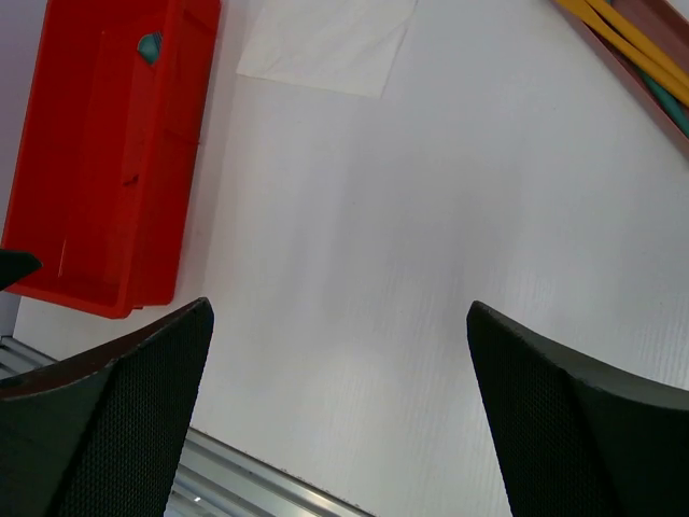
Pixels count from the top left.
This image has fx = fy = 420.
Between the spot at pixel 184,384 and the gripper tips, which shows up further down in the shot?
the spot at pixel 184,384
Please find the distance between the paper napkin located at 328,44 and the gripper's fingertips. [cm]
around 38.7 centimeters
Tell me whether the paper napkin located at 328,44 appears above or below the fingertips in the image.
above
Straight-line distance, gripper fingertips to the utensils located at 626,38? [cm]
around 31.8 centimeters
